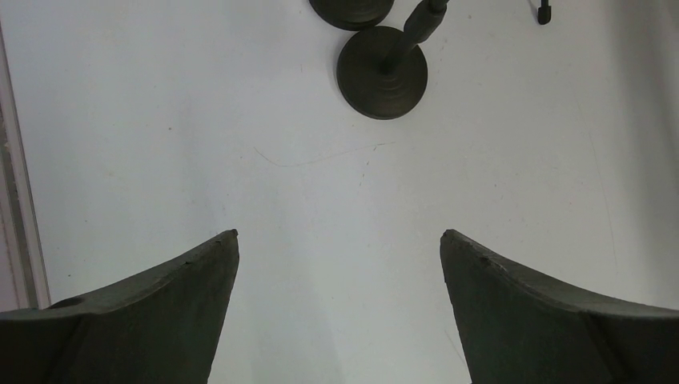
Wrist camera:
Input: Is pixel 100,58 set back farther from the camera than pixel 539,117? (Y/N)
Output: N.
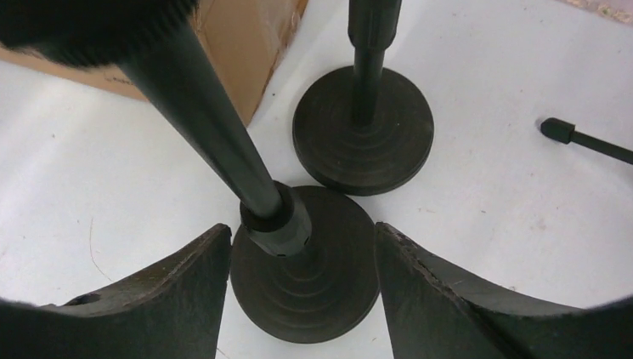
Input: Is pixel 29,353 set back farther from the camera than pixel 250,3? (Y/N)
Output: N.
